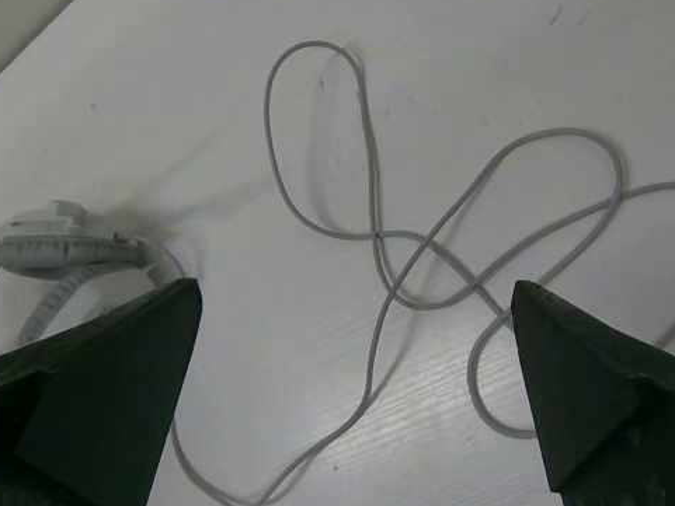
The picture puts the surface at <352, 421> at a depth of 0.380 metres.
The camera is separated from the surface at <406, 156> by 0.384 metres.
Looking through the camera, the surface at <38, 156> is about 0.606 metres away.
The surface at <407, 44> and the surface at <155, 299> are 0.324 metres apart.
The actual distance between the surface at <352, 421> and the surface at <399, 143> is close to 0.195 metres.
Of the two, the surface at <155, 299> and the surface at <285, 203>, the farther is the surface at <285, 203>.
